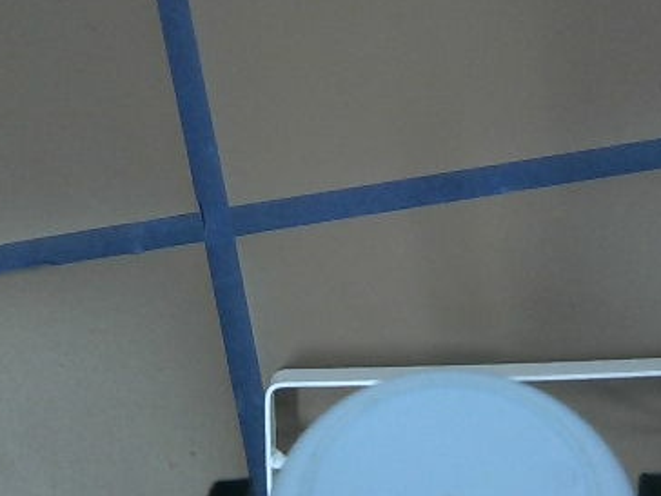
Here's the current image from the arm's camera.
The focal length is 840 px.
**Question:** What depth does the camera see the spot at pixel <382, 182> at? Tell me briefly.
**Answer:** Somewhere near 10.9 inches.

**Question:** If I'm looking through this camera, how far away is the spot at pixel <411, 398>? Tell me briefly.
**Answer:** Estimated at 5.4 inches.

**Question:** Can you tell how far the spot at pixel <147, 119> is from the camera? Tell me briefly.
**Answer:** Maybe 10.9 inches.

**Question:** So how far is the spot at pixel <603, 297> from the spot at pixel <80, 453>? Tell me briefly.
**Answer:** I'd say 7.3 inches.

